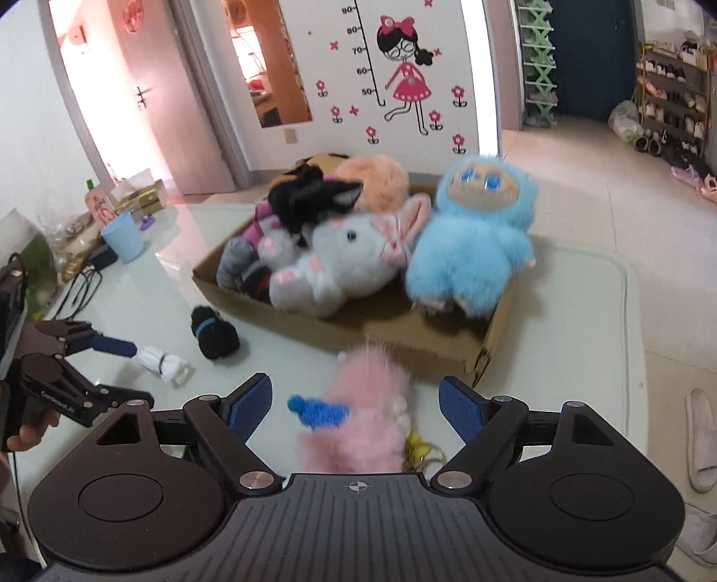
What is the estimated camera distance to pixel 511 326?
10.44 inches

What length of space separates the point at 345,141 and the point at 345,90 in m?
0.27

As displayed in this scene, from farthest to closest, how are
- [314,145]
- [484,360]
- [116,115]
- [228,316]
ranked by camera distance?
[116,115] > [314,145] > [228,316] > [484,360]

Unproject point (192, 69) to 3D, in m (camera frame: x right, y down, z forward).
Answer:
(-0.991, -1.402, 1.435)

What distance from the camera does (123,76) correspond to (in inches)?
64.42

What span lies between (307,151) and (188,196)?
126.7 centimetres

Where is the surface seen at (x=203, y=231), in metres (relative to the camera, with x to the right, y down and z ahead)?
(-0.279, -0.133, 0.547)

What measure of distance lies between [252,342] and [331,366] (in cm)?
9.3

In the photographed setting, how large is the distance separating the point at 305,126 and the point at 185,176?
49.14 inches

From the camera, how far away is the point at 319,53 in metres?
1.16

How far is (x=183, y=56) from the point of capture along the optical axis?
4.458 feet

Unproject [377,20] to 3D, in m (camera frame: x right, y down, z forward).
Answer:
(0.072, -1.092, 0.933)

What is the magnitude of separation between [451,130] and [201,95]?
149.7cm

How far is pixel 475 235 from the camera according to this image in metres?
0.24

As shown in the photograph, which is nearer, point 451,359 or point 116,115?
point 451,359

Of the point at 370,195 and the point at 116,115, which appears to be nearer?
the point at 370,195

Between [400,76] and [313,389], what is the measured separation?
1.28 m

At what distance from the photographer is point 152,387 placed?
1.001 ft

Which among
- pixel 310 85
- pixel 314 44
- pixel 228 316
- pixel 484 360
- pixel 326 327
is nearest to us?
pixel 484 360

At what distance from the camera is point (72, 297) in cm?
52.5

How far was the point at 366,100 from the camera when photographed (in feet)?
4.07

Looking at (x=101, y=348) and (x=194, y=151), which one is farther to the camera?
(x=194, y=151)

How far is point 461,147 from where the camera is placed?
46.90 inches
